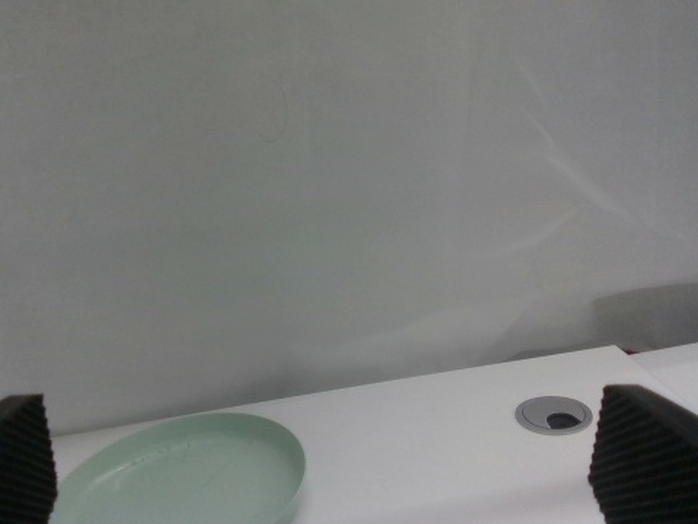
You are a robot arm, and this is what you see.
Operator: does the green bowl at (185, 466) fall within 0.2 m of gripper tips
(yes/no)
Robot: no
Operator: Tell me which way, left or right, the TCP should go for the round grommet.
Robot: right
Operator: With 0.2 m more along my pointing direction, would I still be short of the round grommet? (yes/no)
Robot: yes
